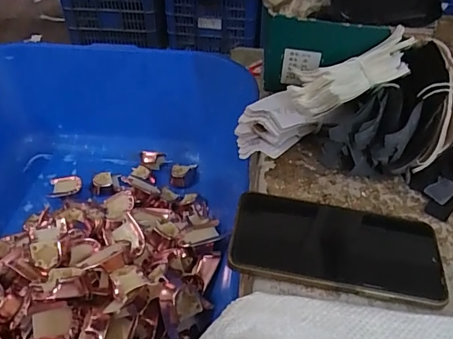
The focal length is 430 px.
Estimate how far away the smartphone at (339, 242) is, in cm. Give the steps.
Opposite edges: (230, 237), (445, 274)
Actual span parallel to the image plane ≈ 17.3 cm
Span in pixels = √((445 − 230)² + (274 − 237)²) = 218 px
Distance = focal length × actual span ÷ span in pixels = 430 × 17.3 ÷ 218 = 34.1 cm
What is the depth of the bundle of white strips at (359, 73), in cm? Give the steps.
Opposite edges: (289, 94), (416, 41)
Actual span parallel to the image plane ≈ 13.7 cm
Span in pixels = √((416 − 289)² + (94 − 41)²) = 138 px
Distance = focal length × actual span ÷ span in pixels = 430 × 13.7 ÷ 138 = 42.7 cm
